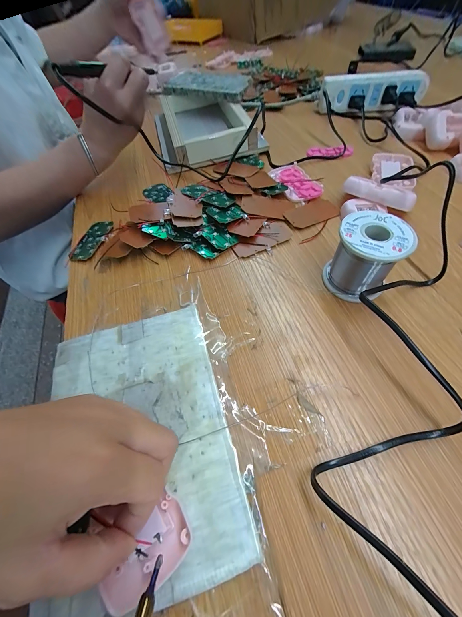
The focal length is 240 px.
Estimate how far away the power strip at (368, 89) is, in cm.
47.2
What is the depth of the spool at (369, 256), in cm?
23.9
